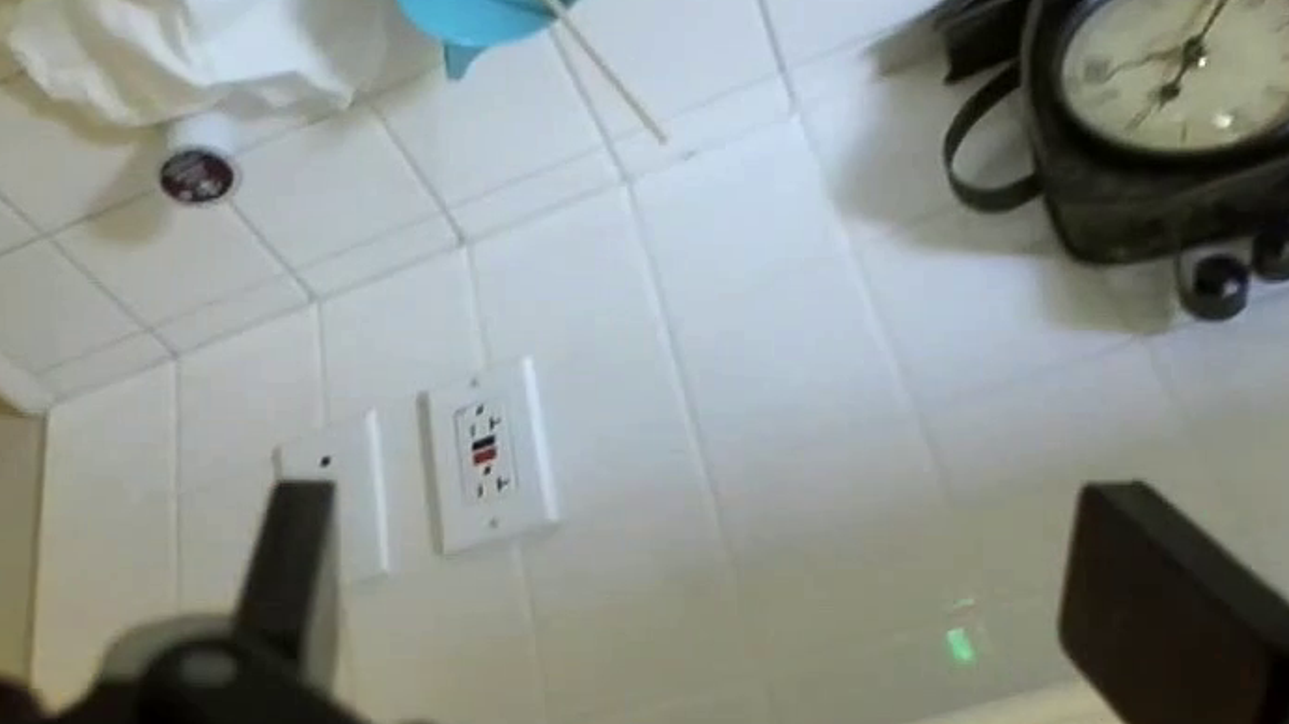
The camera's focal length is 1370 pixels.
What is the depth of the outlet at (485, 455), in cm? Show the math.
True size ≈ 6.9 cm
Edge pixels: (431, 465), (545, 446)
Apparent size = sqrt((545 - 431)^2 + (465 - 446)^2) = 116 px
Depth = focal length * true size / apparent size = 1370 * 6.9 / 116 = 81.5 cm
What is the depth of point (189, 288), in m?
0.882
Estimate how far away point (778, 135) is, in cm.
83.0
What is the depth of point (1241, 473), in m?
0.633
